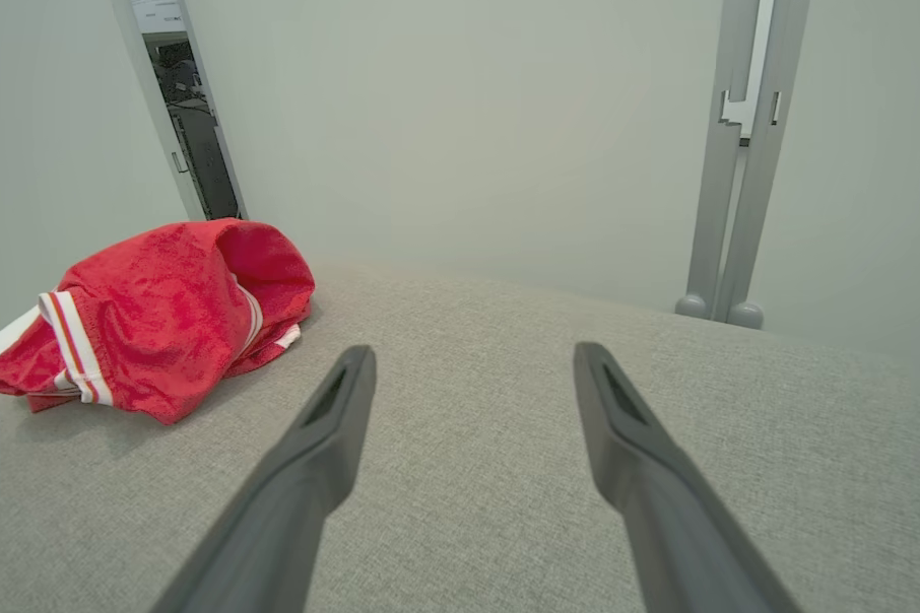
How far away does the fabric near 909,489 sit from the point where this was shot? The fabric near 909,489 sits 23.0 cm from the camera.
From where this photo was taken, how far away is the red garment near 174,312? The depth of the red garment near 174,312 is 34.2 cm.
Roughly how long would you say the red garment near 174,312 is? The longest measurement of the red garment near 174,312 is around 23.2 cm.
